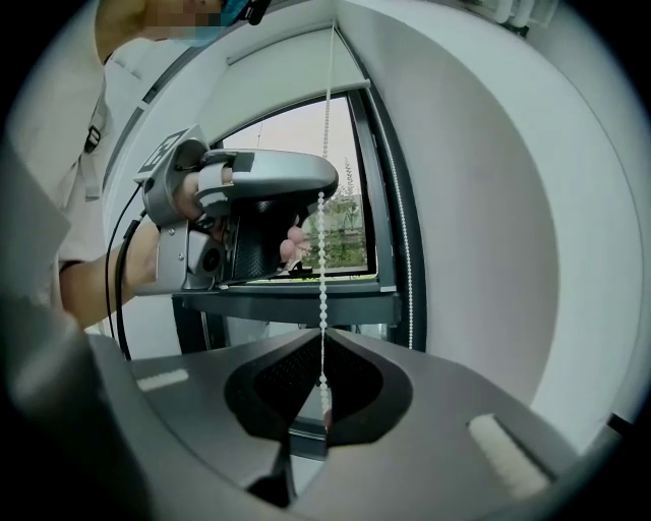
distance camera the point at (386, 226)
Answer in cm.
31.2 centimeters.
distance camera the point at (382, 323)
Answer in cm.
31.4 centimeters.
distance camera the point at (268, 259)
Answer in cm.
13.1 centimeters.
